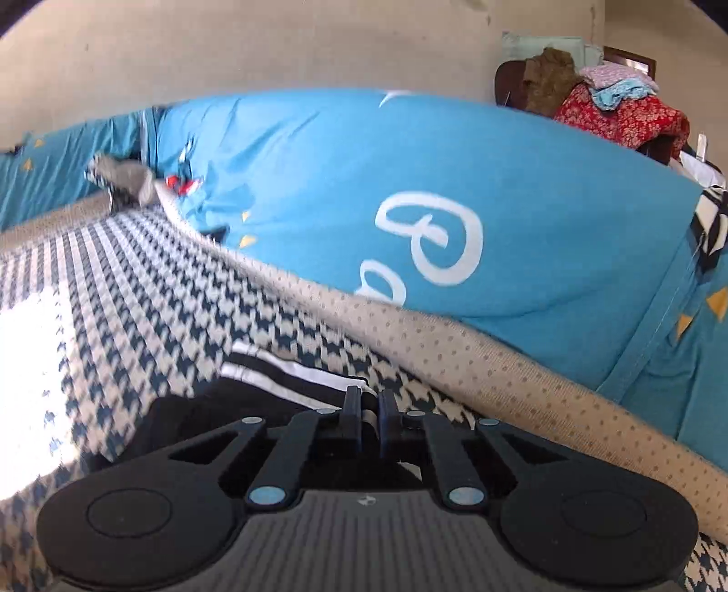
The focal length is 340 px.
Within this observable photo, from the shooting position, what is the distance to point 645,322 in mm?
139

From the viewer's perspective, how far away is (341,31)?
0.63 metres

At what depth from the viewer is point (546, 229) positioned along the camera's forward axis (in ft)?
0.55

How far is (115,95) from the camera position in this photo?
0.41 metres

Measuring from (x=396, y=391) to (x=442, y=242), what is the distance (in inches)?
3.66

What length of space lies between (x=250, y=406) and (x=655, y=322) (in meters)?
0.21

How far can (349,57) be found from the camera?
0.69m

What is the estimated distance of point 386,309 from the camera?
217 mm

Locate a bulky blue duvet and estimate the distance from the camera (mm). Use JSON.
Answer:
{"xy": [409, 181], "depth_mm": 213}

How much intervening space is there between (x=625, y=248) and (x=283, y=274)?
240 millimetres

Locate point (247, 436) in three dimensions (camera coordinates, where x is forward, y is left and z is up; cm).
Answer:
(7.9, 3.0, -3.0)

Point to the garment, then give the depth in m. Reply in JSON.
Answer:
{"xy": [282, 378], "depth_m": 0.166}

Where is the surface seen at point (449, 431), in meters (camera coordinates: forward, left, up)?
(0.085, -0.022, -0.031)

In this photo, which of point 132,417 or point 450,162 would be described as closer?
point 132,417

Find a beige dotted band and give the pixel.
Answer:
(500, 364)

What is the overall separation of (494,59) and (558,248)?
1289mm

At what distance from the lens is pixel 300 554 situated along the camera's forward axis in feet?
0.14

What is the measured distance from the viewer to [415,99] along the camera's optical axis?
221mm

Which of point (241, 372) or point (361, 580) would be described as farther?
point (241, 372)

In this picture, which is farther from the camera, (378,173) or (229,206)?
(229,206)
